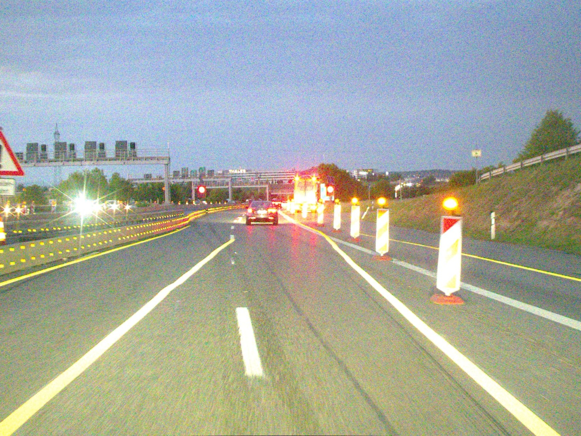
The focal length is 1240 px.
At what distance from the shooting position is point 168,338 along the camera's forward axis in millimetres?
13208

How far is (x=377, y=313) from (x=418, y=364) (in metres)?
4.92

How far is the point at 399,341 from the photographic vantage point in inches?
516

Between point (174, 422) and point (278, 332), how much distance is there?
5547 millimetres

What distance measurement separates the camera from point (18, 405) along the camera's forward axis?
897 centimetres

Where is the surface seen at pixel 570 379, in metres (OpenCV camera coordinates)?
(2.34, 1.34, 10.44)

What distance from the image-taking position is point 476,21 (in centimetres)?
1778

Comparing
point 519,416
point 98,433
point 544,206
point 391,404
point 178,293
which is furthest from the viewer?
point 544,206

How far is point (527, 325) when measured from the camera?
14.9 m

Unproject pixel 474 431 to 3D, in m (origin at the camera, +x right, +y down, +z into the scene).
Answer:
(1.20, 1.39, 8.16)

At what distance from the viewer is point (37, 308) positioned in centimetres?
1651

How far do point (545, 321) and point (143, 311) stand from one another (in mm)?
5143

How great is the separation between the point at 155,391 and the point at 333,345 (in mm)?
3377

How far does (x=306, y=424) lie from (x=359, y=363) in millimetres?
3069

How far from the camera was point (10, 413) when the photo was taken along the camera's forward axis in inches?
339

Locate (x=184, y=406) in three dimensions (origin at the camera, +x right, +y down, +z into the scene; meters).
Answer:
(-0.76, 1.34, 8.92)

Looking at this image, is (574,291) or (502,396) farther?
(574,291)

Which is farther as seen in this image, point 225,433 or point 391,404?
point 391,404

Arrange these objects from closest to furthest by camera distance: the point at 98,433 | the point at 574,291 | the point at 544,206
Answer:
the point at 98,433 < the point at 574,291 < the point at 544,206

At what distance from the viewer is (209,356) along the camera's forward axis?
11.8 meters

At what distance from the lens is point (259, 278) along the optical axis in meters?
23.0

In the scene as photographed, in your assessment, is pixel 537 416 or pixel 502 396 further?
pixel 502 396

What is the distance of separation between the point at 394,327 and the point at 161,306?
12.3ft
